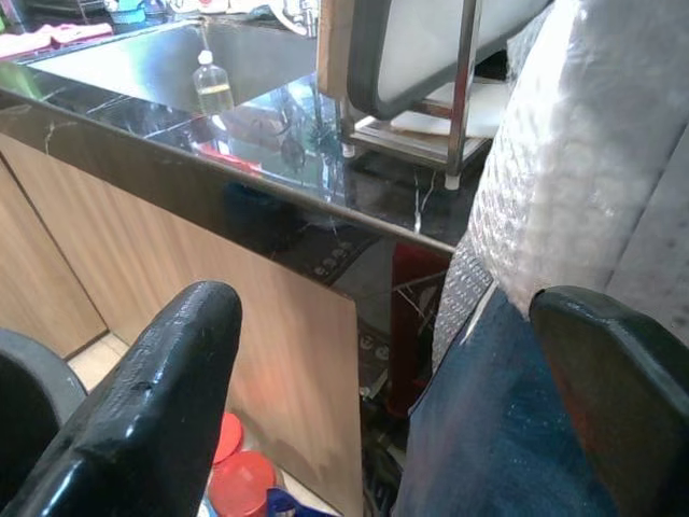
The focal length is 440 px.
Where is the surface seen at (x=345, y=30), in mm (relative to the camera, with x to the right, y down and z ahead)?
(-2, -155, 296)

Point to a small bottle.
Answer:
(213, 83)

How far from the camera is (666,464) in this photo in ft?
0.21

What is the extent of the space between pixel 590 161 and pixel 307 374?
1.933 feet

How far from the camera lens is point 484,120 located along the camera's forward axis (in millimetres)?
367

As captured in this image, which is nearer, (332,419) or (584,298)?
(584,298)

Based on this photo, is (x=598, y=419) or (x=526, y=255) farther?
(x=526, y=255)

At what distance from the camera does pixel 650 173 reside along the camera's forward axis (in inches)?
3.48

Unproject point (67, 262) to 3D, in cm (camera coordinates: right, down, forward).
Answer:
(-63.6, 1.0, 98.3)

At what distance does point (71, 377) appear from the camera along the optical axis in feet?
0.59

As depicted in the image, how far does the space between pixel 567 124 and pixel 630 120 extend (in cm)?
1.3

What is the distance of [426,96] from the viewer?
334 mm

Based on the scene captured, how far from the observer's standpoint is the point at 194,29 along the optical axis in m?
1.08

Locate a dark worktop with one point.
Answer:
[215,140]

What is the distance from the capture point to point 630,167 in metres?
0.09

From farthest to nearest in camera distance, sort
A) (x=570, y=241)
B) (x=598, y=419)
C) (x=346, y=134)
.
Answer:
(x=346, y=134) > (x=570, y=241) > (x=598, y=419)

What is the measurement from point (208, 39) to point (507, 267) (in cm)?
120.6

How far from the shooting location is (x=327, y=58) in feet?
1.02

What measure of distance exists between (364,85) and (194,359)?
23.8 cm
